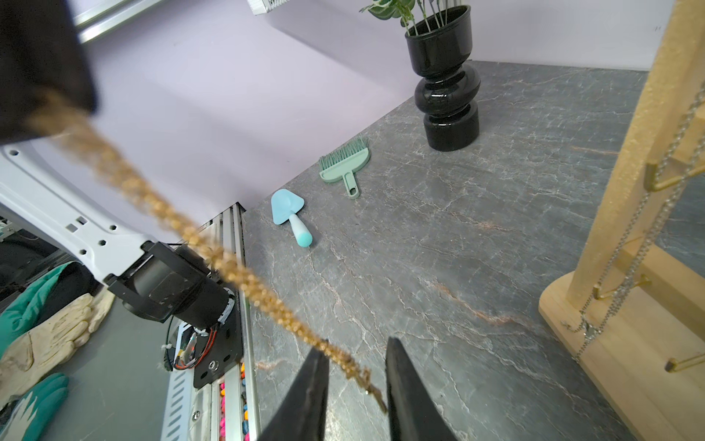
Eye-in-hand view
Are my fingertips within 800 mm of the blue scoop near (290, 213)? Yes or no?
yes

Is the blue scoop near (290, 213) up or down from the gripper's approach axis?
down

